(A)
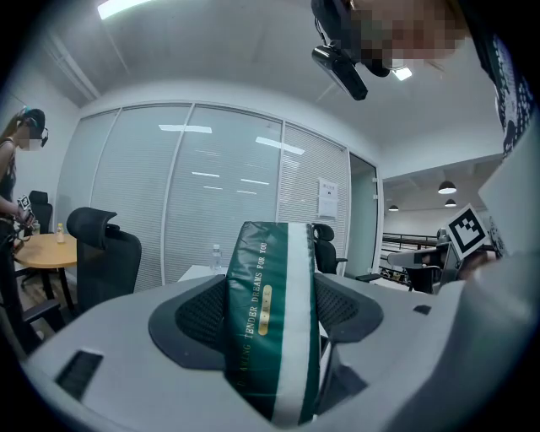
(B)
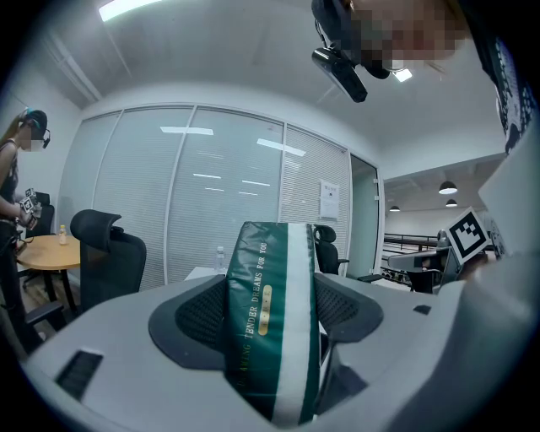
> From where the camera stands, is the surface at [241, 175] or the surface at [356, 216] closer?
surface at [241, 175]
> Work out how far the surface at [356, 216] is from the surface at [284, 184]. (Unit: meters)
1.67
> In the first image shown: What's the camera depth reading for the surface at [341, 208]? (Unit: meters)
1.59
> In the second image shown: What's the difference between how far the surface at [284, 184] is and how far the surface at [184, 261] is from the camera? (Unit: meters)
0.32
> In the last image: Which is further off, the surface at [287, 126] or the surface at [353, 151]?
surface at [353, 151]
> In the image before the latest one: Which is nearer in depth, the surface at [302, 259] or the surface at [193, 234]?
surface at [302, 259]
